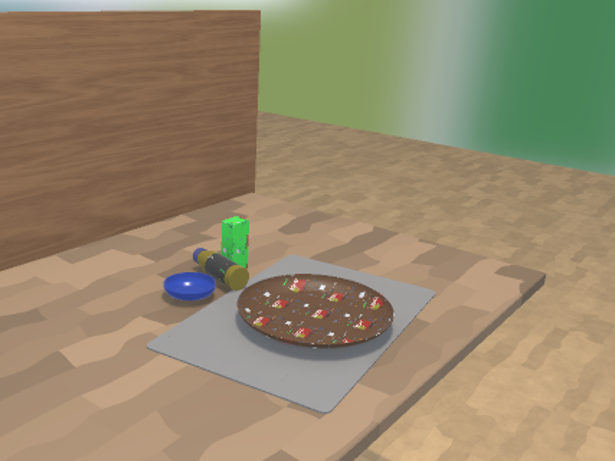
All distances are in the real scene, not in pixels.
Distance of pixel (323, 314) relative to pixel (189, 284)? 25 centimeters
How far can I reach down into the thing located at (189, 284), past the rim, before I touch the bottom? 2 centimeters
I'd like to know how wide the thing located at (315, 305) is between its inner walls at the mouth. 25 centimeters
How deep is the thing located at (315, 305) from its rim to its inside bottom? 2 centimeters
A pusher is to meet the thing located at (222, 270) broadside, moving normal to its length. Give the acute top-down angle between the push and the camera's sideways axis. 42°
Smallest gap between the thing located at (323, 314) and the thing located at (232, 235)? 10 centimeters
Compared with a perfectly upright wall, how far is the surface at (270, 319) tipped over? 90°
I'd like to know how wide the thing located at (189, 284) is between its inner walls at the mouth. 9 centimeters
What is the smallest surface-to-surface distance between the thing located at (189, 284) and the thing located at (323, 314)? 5 centimeters
